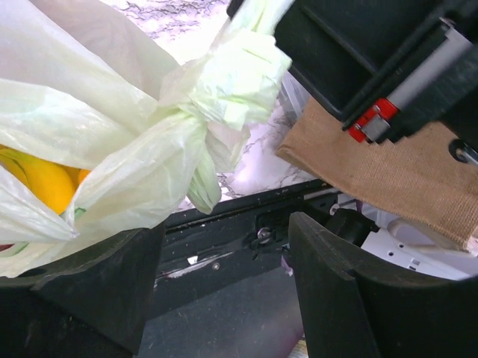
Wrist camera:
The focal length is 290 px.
* **forward reach from the gripper tips to the knot near column 216, row 97 (meters):** 0.02
